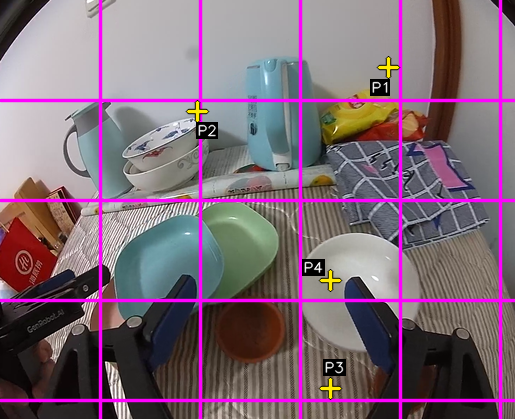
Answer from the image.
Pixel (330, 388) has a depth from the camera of one hundred fifty millimetres.
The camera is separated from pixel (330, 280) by two hundred fifteen millimetres.
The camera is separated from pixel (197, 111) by four hundred sixty-five millimetres.
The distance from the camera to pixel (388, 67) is three hundred sixty-one millimetres.
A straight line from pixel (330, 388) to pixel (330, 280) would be one hundred twenty millimetres long.
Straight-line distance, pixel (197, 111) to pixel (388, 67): four hundred seventy-three millimetres.
